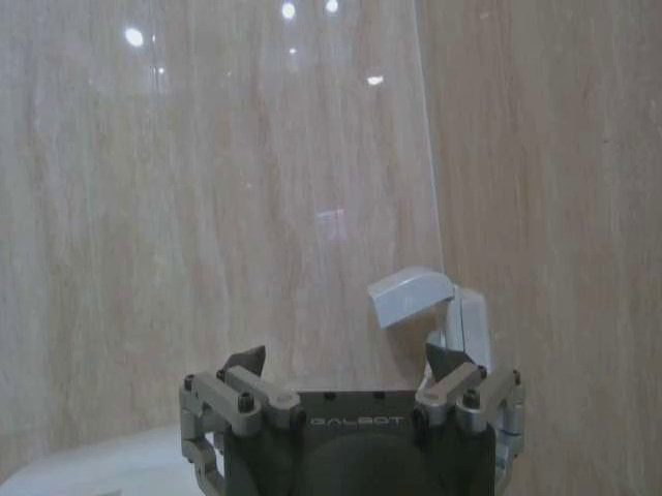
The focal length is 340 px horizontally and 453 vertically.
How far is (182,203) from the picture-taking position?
0.589 m

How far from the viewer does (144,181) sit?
0.591 m

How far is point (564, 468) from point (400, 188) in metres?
0.369

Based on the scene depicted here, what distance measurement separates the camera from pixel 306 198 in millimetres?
586

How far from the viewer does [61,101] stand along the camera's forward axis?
600mm

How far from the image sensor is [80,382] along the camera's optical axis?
22.39 inches

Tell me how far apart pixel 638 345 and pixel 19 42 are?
3.091ft

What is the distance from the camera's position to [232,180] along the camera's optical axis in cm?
59.0

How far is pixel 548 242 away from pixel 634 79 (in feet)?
0.476

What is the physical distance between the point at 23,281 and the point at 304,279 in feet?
1.602

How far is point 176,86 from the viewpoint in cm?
60.2

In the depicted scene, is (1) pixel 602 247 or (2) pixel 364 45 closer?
(1) pixel 602 247

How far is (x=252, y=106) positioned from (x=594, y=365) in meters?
0.556

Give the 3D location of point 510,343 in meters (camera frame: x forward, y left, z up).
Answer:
(0.453, -0.242, -0.093)

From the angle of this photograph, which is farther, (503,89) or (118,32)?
(118,32)

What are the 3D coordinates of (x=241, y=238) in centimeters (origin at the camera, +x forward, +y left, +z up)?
(58.3, 15.9, 1.9)

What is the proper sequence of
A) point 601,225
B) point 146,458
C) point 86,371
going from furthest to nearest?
point 86,371, point 146,458, point 601,225

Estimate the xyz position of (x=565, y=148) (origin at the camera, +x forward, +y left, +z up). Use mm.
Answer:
(324, -227, 76)

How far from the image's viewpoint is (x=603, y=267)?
29.0cm

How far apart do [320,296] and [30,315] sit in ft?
1.639

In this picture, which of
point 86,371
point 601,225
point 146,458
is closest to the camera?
point 601,225

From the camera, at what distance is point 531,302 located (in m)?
0.403
